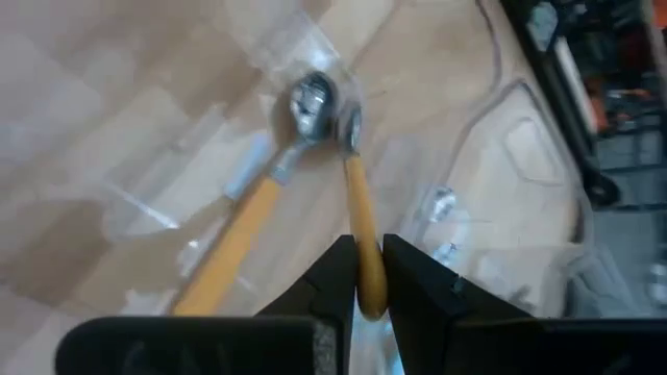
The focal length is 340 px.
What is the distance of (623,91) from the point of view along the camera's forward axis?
8.076 ft

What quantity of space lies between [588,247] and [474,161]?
38.6 centimetres

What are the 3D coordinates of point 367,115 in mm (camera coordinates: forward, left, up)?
(275, -25, 60)

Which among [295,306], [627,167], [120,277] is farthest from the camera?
[627,167]

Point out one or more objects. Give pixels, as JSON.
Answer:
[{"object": "tilted orange-handled silver spoon", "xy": [359, 213]}]

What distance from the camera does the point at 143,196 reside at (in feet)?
0.558

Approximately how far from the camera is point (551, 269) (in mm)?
481

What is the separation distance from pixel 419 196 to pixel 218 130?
0.187 m

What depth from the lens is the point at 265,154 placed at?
0.215 meters

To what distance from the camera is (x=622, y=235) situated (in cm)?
341.9

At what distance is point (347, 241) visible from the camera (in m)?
0.098

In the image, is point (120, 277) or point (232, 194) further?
point (232, 194)

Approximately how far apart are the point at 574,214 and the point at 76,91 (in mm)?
670

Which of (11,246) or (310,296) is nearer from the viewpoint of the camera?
(310,296)

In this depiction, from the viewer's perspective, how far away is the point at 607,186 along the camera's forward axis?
2.030 feet

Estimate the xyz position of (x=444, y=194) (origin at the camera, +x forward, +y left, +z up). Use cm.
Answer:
(30.8, -9.9, -0.5)

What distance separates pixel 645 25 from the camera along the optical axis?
85.46 inches

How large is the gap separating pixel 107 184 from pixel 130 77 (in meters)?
0.056
